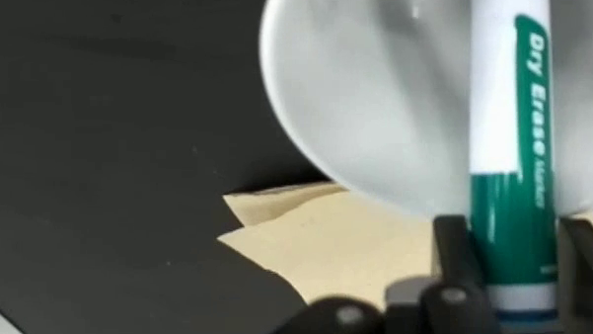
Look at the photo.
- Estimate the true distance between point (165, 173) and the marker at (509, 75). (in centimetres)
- Estimated: 18.8 cm.
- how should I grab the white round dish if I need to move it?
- Pinch it gently by the rim and keep it level as you lift.
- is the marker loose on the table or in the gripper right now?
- It's in the gripper, between the fingers.
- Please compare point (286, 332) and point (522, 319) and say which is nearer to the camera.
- Closer: point (286, 332)
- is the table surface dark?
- Yes, it's dark.
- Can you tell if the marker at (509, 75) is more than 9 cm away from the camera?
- Yes.
